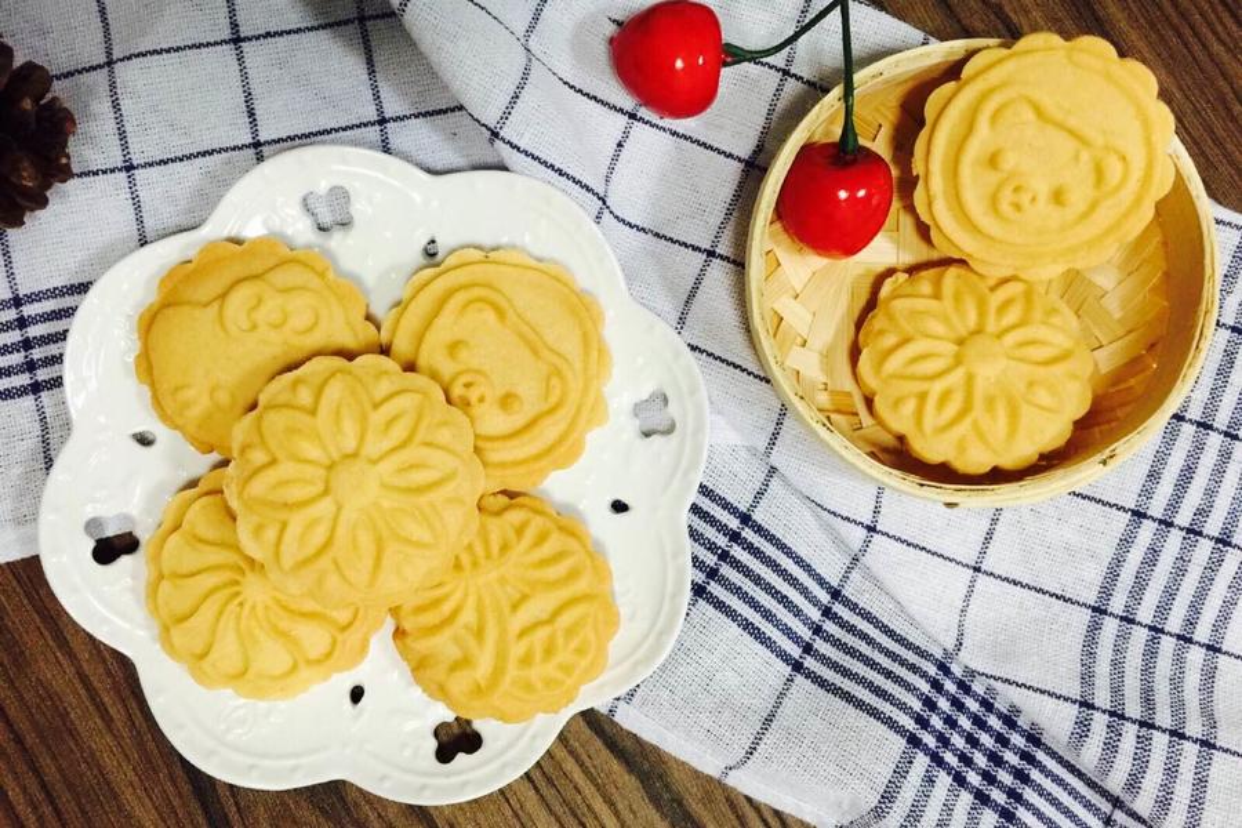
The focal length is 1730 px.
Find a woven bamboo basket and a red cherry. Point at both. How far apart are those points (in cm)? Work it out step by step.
Woven bamboo basket: pixel (1107, 304), depth: about 48.7 cm
Red cherry: pixel (835, 199), depth: about 45.3 cm
Gap across the image: about 8.5 cm
Depth gap = 48.7 - 45.3 = 3.4 cm
Straight-line distance = sqrt(gap across the image^2 + depth gap^2) = sqrt(8.5^2 + 3.4^2) = 9.2 cm
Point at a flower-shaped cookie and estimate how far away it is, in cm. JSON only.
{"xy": [1043, 158], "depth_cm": 46.0}
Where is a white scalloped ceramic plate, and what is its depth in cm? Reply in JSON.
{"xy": [381, 273], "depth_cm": 47.4}
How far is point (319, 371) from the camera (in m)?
0.448
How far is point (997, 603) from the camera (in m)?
0.502
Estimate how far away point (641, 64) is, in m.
0.458
